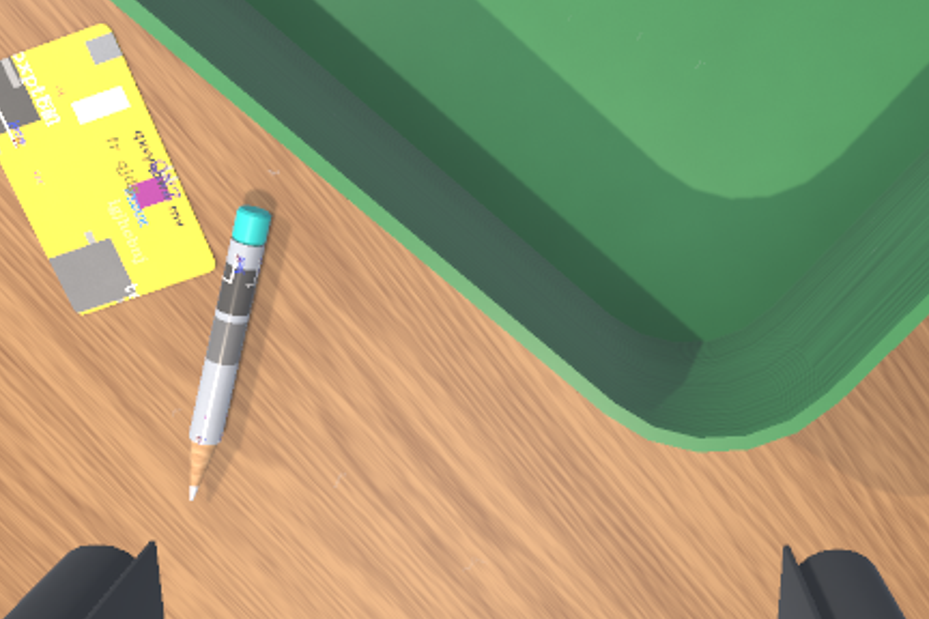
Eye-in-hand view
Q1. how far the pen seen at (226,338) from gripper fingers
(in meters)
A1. 0.242 meters

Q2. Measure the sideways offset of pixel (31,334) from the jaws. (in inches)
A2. Left 7.0 inches

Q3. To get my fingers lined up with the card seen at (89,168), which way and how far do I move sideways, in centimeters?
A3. Left 14.9 centimeters

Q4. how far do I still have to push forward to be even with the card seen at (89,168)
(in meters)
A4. 0.227 meters

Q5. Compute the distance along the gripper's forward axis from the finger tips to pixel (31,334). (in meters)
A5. 0.229 meters

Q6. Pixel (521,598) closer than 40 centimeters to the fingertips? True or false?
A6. True

